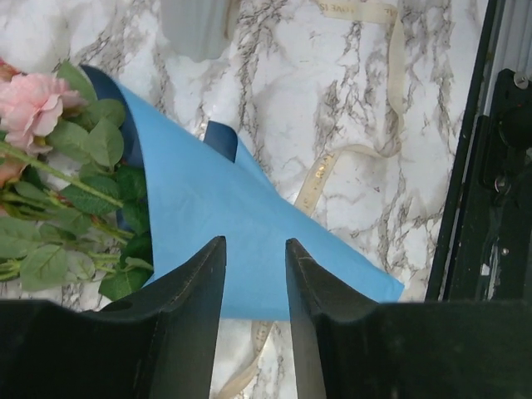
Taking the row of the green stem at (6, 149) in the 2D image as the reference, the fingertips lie below it.
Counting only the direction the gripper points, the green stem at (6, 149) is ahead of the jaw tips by 0.129m.
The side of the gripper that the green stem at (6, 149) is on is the left.
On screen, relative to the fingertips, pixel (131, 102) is higher.
